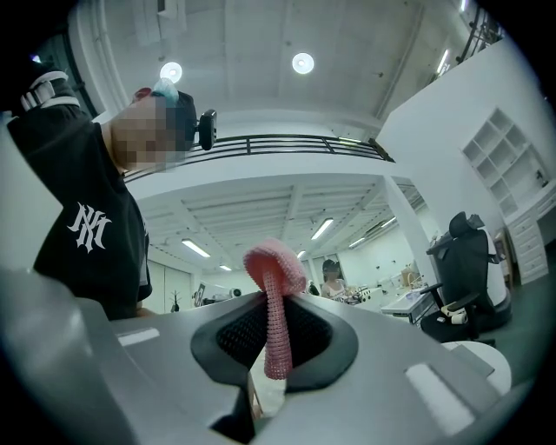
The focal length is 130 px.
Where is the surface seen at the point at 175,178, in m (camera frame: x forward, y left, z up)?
(1.533, 1.461, 0.656)

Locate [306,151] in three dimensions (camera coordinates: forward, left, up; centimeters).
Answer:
(232.0, -55.0, 141.9)

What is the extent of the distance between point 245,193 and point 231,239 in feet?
5.54

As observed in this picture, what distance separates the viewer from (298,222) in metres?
3.31

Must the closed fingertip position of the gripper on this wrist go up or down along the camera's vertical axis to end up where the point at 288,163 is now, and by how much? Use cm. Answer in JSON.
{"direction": "up", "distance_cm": 92.3}

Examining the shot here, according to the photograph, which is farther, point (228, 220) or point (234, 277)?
point (234, 277)

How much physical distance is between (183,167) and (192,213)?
0.87 m

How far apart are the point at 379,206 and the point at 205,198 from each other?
454.9cm

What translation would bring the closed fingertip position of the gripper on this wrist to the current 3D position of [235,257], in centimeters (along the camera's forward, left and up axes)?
(436.5, 150.1, -114.0)

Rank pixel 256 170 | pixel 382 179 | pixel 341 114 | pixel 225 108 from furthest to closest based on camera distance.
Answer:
pixel 341 114, pixel 225 108, pixel 382 179, pixel 256 170

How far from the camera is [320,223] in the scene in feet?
12.01

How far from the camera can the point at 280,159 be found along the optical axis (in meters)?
1.79

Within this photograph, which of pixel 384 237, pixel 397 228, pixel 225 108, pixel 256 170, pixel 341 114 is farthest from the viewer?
pixel 384 237

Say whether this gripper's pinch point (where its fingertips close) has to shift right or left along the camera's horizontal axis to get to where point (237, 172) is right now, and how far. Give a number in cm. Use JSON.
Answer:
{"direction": "left", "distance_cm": 52.8}

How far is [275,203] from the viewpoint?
8.280 ft

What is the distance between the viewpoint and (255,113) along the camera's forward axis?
300.1 centimetres

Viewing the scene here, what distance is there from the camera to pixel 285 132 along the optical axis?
310.1cm

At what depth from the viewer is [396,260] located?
4053mm

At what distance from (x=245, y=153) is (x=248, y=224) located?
151.6cm

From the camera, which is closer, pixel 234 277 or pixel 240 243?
pixel 240 243

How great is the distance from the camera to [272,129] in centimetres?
309.7

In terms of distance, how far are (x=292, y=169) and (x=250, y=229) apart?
73.02 inches

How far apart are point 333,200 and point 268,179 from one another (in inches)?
70.30

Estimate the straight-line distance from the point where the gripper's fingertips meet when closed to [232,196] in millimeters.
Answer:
2200

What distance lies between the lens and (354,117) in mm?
3436

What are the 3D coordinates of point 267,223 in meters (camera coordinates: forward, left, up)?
(3.080, 0.258, 0.013)
